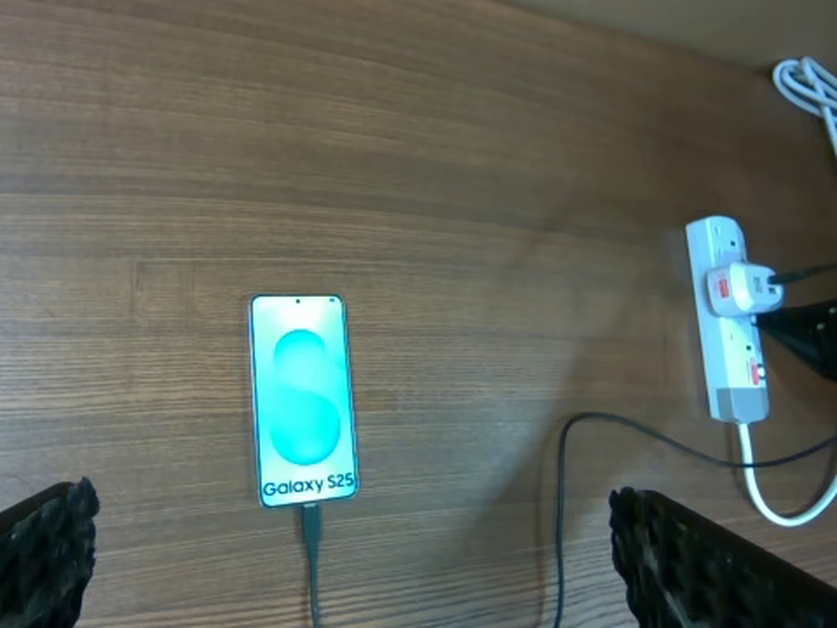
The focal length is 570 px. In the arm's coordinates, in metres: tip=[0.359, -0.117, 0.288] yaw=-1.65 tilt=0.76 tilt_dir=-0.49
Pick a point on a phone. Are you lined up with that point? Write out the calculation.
Phone: at (299, 321)
Spot straight below the gripper: (197, 461)
Error right in the image ≈ 0.063 m
Error up in the image ≈ 0.097 m
Image right, in the arm's axes = (cos(yaw), sin(yaw)) = (cos(-1.65), sin(-1.65)) = (-0.079, -0.997)
Image up, in the arm's axes = (-sin(yaw), cos(yaw)) = (0.997, -0.079)
Move = error right × image right + error up × image up = 0.063 × (-0.079, -0.997) + 0.097 × (0.997, -0.079) = (0.092, -0.070) m
Target = tip + move = (0.359, -0.117) + (0.092, -0.070) = (0.451, -0.187) m
Distance to move = √(0.092² + (-0.070)²) = 0.116 m
Lined up (within 0.02 m)? 0.116 ≥ 0.02, so no
